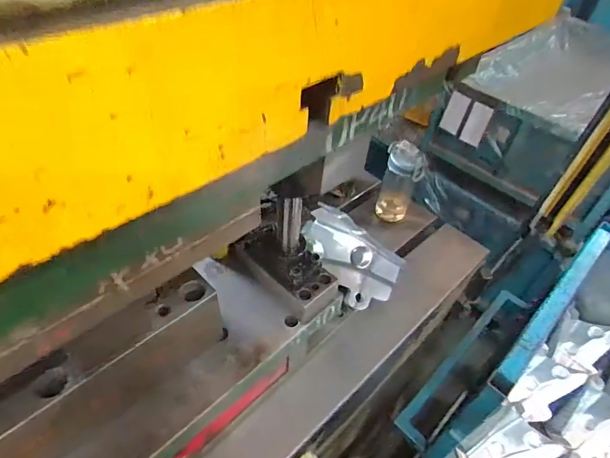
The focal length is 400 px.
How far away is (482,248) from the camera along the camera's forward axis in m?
0.865

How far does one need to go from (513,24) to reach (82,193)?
21.34 inches

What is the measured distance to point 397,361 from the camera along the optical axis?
82.3cm

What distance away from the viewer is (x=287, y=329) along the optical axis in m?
0.561

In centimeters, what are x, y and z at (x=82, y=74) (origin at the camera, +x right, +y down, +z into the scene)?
(-9.0, -6.2, 16.4)

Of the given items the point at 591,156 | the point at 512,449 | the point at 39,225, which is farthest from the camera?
the point at 512,449

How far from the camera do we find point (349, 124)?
0.351 meters

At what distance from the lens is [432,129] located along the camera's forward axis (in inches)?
69.19

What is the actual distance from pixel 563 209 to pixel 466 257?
0.672 ft

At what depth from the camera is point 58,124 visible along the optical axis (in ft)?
0.546

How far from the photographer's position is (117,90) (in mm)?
177

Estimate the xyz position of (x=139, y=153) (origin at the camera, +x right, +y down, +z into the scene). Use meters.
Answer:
(-0.083, -0.038, 0.203)

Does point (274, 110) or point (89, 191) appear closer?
point (89, 191)

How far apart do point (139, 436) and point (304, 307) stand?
24.1 cm

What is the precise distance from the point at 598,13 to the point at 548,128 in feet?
4.627

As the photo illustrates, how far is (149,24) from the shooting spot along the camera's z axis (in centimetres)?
17.0

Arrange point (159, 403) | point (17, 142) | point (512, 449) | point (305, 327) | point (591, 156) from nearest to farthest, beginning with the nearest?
point (17, 142) < point (159, 403) < point (305, 327) < point (591, 156) < point (512, 449)

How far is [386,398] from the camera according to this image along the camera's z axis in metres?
1.553

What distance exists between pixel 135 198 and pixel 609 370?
131.4 cm

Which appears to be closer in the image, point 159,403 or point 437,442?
point 159,403

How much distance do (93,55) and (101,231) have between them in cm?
9.1

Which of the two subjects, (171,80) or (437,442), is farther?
(437,442)

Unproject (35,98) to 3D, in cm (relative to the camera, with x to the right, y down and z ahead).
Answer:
(-10.4, -5.0, 15.5)
